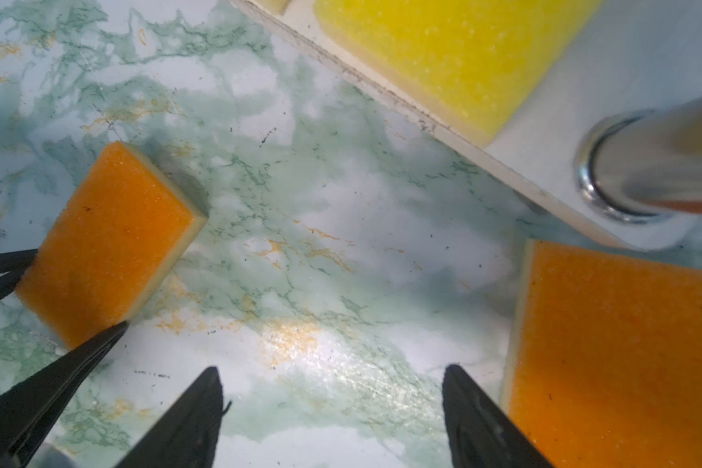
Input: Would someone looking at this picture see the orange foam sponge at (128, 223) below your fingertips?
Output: No.
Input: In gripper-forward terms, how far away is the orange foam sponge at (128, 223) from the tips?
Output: Approximately 10.1 centimetres.
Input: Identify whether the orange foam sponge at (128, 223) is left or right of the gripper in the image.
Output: Left.
